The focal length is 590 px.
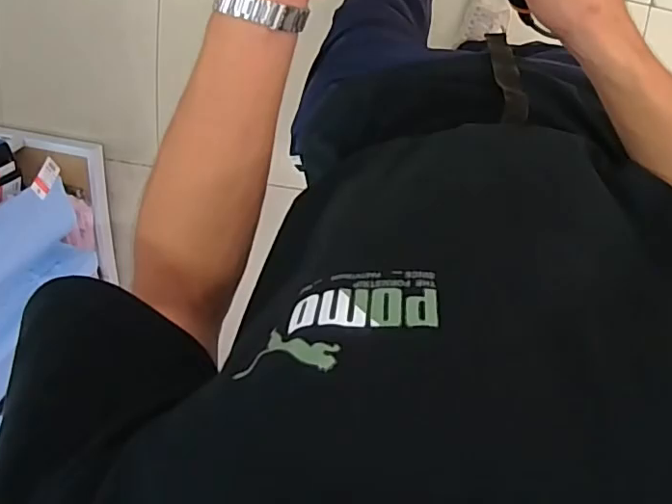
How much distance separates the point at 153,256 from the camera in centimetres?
38.3

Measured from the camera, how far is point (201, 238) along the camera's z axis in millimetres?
384

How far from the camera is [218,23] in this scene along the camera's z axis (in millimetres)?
341

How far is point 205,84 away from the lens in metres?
0.354

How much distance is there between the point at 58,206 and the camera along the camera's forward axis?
3.909 ft

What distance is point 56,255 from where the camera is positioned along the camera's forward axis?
1246 millimetres

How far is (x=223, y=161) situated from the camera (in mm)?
373

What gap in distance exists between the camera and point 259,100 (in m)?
0.373

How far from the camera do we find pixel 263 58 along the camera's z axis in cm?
35.7

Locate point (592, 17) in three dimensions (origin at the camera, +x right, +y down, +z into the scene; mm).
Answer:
(140, -130, 288)
